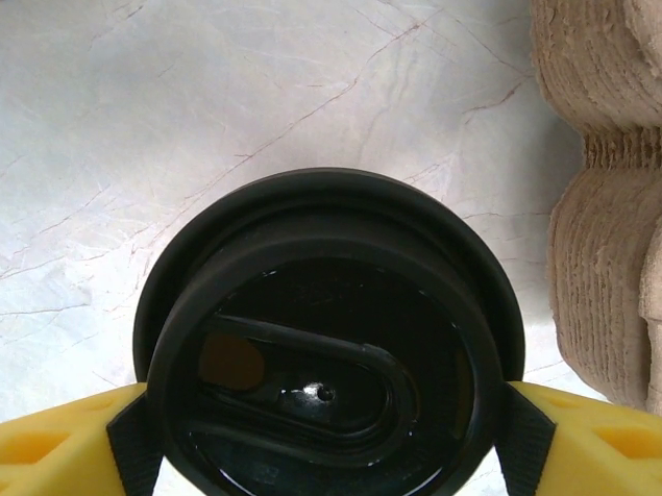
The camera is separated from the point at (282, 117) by 19.1 cm.
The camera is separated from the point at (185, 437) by 8.4 cm.
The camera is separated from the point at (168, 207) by 19.9 cm.
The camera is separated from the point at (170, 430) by 8.2 cm.
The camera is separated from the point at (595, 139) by 15.0 cm.
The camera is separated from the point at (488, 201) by 20.2 cm.
